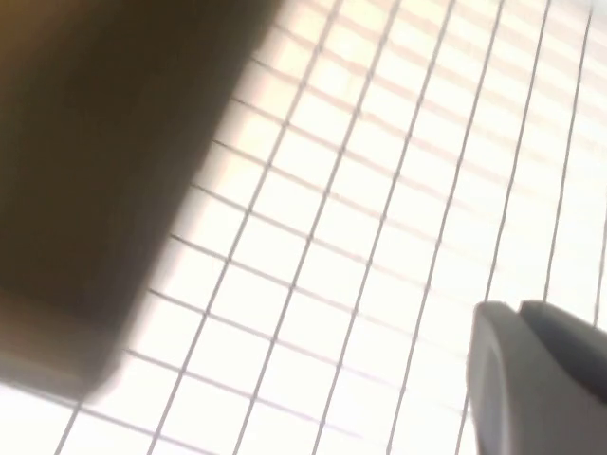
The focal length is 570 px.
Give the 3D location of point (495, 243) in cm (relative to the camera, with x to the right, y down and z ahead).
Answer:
(15.7, 0.7, 45.2)

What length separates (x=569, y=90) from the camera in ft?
1.740

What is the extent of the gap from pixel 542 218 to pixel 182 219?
29.1 centimetres

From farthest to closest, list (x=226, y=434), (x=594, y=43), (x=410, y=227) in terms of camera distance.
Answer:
(x=594, y=43)
(x=410, y=227)
(x=226, y=434)

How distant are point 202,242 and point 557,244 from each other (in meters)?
0.286

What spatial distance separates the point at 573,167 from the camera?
500 mm

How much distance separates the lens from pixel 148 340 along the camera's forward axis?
1.186 ft

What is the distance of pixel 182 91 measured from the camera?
42.2 cm

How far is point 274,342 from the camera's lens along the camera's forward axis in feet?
1.251

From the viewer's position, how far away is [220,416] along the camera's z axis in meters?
0.358

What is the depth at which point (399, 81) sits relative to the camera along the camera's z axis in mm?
481

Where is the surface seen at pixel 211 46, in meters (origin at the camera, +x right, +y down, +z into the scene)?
(-0.064, -0.144, 0.441)

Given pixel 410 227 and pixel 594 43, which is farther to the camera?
pixel 594 43

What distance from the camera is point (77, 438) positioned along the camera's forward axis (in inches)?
13.19

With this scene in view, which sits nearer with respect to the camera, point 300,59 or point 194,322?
point 194,322

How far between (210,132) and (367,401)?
0.720 feet

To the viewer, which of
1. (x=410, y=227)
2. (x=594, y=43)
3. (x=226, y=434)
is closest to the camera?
(x=226, y=434)

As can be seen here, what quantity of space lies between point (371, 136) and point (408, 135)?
0.033 metres

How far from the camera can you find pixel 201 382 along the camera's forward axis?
14.25 inches

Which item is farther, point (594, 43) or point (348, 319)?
point (594, 43)

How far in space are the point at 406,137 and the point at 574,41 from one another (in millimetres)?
228

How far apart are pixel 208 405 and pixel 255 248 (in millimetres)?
108

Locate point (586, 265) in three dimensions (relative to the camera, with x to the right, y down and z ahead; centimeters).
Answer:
(23.5, 2.6, 46.8)
